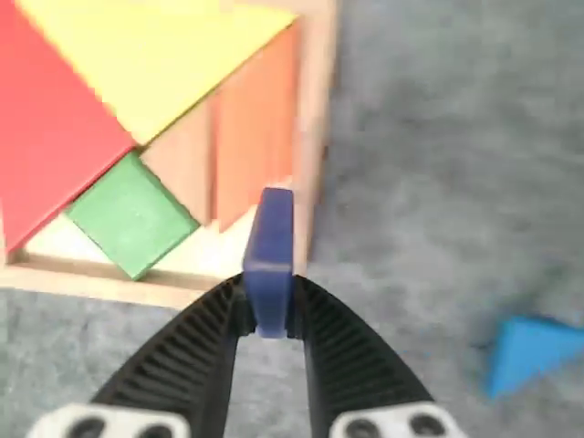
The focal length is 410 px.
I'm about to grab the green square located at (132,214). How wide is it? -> roughly 0.034 m
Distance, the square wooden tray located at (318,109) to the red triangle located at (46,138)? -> roughly 0.095 m
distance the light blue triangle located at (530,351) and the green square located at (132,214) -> roughly 0.160 m
